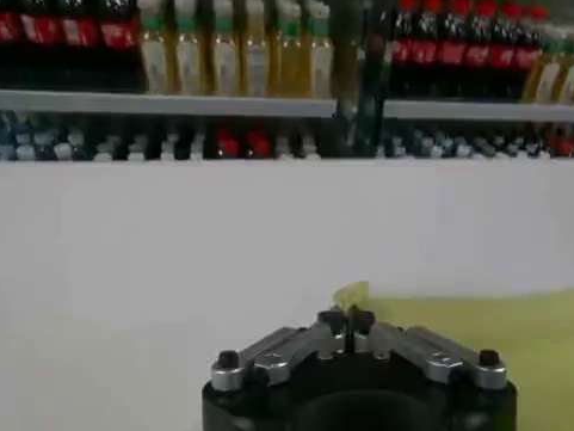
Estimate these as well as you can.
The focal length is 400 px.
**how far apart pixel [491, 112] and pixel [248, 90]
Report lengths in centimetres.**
63.2 cm

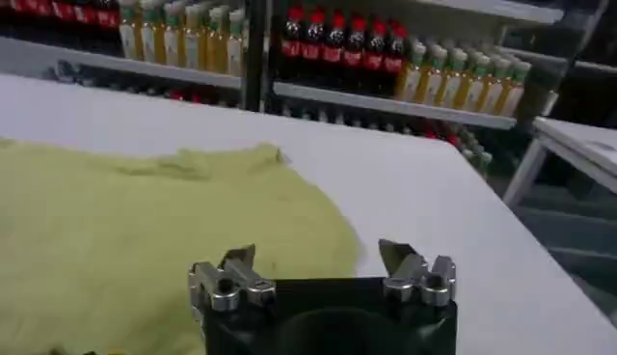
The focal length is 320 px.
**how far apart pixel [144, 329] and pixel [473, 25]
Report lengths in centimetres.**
153.8 cm

